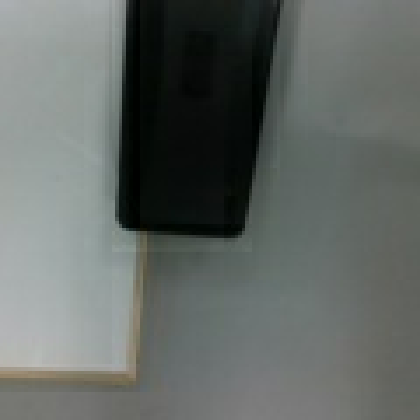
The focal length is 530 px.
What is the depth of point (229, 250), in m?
0.256
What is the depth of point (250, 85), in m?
0.185
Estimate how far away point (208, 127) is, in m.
0.189
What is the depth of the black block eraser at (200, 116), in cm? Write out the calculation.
Real span ≈ 4.8 cm
Edge pixels: (122, 112), (259, 119)
Span in pixels = √((259 - 122)² + (119 - 112)²) = 137 px
Distance = focal length × real span / span in pixels = 530 × 4.8 / 137 = 18.6 cm
